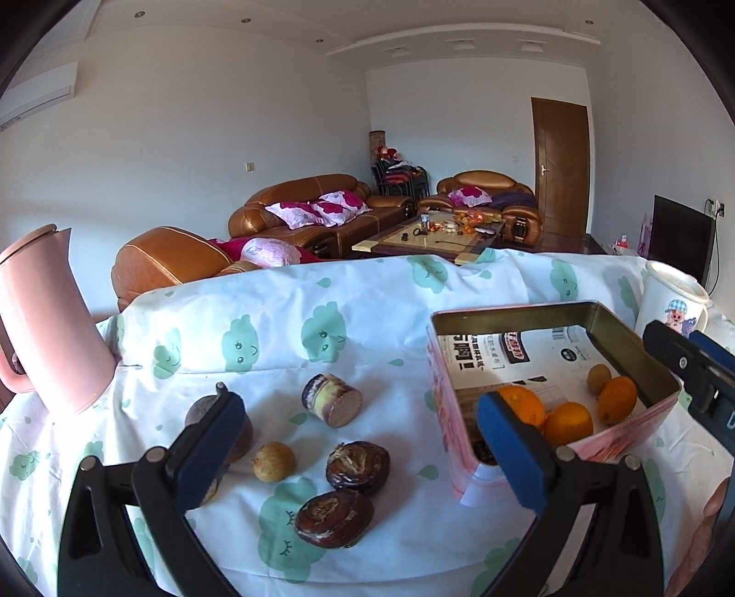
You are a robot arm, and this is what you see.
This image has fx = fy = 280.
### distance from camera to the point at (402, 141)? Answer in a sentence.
The camera is 381.2 cm from the point at (402, 141).

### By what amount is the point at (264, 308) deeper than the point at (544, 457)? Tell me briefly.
Estimated 22.1 cm.

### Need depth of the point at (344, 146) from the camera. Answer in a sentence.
The depth is 348.6 cm.

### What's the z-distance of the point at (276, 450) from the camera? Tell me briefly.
Maybe 15.7 cm.

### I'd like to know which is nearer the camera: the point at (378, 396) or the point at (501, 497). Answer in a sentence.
The point at (501, 497) is closer to the camera.

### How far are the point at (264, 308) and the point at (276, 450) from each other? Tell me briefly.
Straight line: 16.1 cm.

